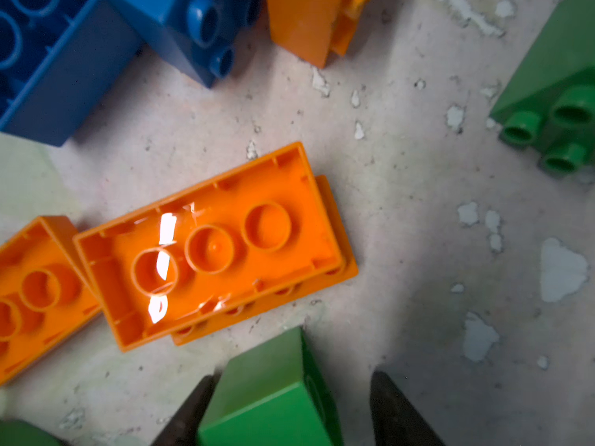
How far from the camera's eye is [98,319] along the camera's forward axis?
93 millimetres

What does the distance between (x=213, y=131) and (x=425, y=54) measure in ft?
0.241

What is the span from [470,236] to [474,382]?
50 mm

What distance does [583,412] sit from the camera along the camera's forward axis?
9.7 centimetres

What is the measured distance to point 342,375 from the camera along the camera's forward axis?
95mm

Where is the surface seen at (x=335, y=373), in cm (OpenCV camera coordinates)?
(1.4, 5.1, 9.5)

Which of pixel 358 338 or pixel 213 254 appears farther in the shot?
pixel 358 338

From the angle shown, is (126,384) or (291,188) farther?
(126,384)

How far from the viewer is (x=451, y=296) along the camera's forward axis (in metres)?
0.094

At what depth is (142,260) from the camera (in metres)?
0.071

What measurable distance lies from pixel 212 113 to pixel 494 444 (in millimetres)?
151

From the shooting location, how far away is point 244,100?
0.090m

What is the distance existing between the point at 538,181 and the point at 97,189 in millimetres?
150

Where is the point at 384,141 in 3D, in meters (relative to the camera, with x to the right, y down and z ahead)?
(0.029, -0.025, 0.091)

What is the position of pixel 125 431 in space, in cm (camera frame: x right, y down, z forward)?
(-6.5, 7.3, 9.5)

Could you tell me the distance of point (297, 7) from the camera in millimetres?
69

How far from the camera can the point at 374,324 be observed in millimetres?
94

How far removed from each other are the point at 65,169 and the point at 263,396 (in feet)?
0.313

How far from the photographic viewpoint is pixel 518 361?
3.78 inches

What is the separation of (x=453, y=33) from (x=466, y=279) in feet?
0.251
